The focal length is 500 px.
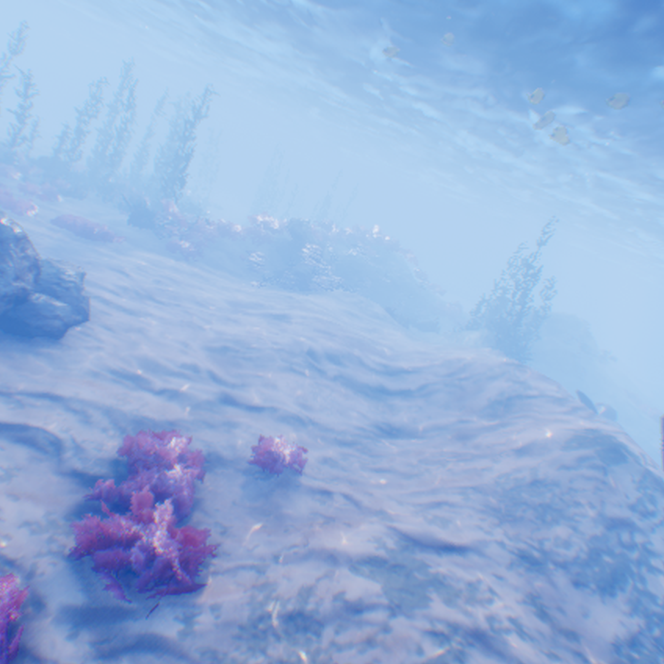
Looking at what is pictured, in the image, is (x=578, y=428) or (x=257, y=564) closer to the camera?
(x=257, y=564)

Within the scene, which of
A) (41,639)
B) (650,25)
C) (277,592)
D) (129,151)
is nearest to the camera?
(41,639)

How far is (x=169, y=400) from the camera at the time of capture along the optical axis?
36.1ft

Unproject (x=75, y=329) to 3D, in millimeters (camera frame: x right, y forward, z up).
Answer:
(-6390, 12331, 118)

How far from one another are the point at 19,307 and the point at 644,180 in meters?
28.6

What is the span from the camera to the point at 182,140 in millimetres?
28573

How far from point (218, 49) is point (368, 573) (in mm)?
40816

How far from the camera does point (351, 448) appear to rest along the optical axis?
38.0 feet

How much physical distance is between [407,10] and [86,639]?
63.1ft

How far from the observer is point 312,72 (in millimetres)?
32146

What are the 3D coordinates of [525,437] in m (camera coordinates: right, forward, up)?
(4.17, 11.45, -2.20)

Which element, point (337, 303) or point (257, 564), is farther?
point (337, 303)

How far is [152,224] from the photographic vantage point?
80.5ft

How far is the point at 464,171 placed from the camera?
46.5 metres

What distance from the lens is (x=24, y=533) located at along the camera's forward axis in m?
6.73

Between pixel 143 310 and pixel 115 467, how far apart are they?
7670 millimetres

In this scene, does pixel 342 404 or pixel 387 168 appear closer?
pixel 342 404

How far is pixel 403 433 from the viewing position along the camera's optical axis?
13318 mm

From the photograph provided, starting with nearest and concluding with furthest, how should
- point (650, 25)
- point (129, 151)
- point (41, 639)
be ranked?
point (41, 639) → point (650, 25) → point (129, 151)

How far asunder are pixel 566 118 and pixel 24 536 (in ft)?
77.6

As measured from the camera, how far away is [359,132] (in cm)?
4947

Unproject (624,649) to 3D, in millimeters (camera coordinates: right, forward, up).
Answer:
(3727, 7176, -3992)

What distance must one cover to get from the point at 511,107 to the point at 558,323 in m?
18.2
